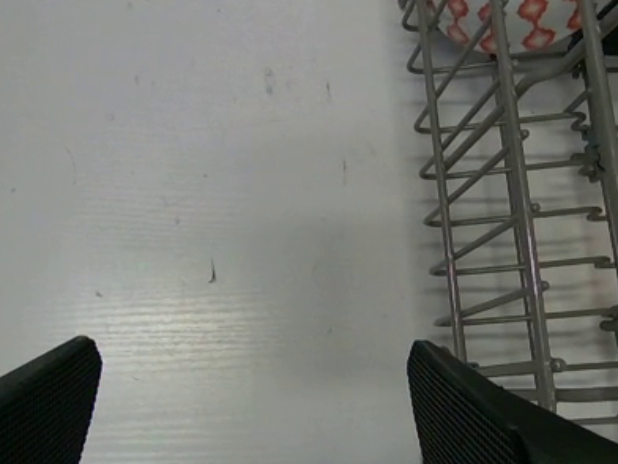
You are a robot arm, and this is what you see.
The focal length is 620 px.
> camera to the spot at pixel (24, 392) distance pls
0.103 m
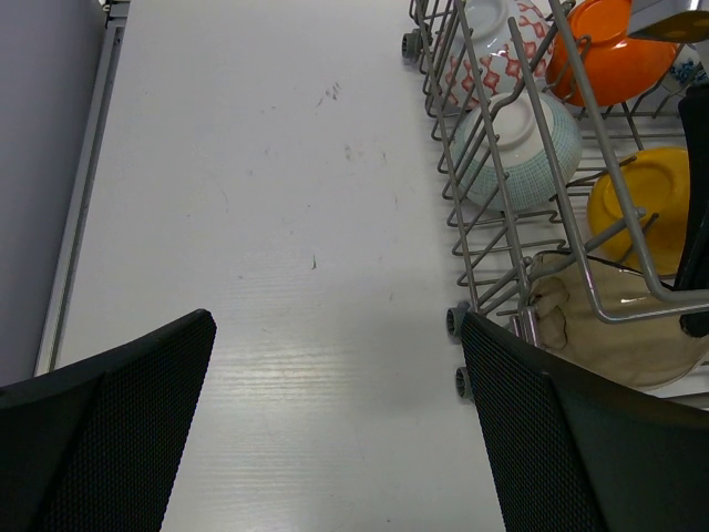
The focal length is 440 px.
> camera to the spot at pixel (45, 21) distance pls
0.447 m
